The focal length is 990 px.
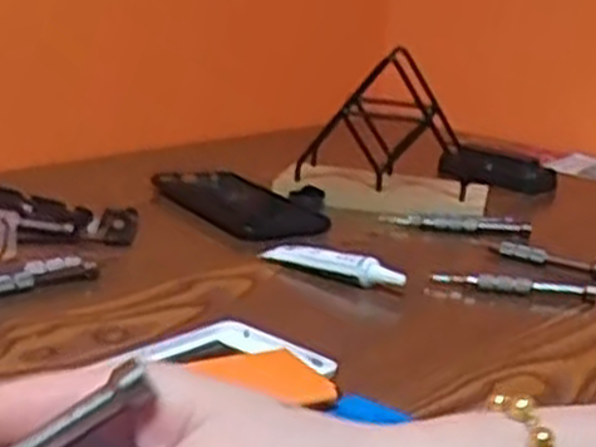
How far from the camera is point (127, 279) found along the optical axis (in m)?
0.611

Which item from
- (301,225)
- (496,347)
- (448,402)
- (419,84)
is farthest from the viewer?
(419,84)

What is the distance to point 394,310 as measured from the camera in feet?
1.959

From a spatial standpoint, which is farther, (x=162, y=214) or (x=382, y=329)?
(x=162, y=214)

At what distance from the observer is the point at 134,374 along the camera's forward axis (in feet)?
0.782

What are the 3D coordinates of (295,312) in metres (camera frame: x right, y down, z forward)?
(-0.001, 0.052, 0.580)

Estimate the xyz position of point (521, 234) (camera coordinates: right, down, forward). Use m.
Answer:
(0.170, 0.008, 0.742)

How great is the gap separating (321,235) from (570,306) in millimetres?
194

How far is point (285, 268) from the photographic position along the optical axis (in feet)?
2.083

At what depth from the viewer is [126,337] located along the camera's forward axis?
0.513 m

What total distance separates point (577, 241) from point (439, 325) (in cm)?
31.9

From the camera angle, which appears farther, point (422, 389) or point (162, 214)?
point (162, 214)

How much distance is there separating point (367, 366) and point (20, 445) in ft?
0.952

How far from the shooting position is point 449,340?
545 millimetres

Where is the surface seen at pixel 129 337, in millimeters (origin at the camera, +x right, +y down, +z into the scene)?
(-86, 59, 513)

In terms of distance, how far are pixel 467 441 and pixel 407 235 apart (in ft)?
1.585

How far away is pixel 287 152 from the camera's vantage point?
1060mm

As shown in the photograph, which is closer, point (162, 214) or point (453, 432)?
point (453, 432)

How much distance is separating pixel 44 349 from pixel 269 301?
0.478ft

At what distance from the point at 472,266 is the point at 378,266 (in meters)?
0.129

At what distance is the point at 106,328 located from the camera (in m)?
0.521

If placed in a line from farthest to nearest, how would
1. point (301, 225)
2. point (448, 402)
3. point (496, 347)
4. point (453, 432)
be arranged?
point (301, 225), point (496, 347), point (448, 402), point (453, 432)

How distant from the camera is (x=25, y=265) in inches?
23.05
